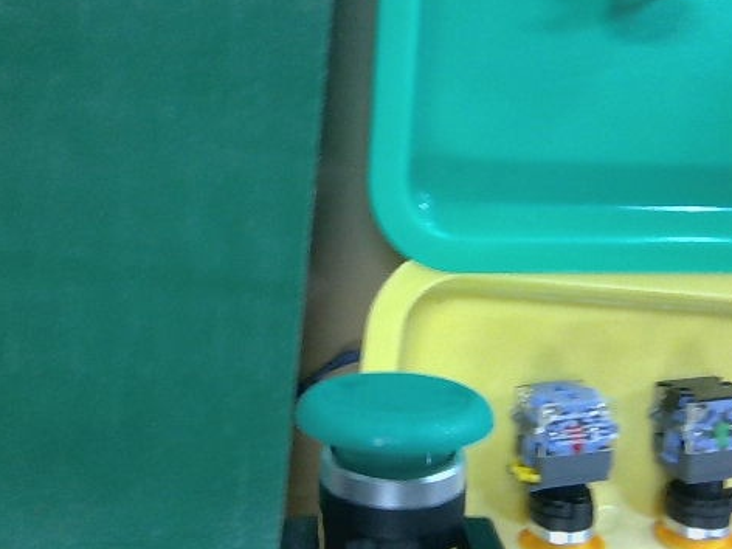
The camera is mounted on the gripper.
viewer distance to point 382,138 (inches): 10
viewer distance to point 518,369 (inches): 12
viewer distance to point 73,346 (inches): 8
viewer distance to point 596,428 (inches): 12
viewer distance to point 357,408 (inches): 6
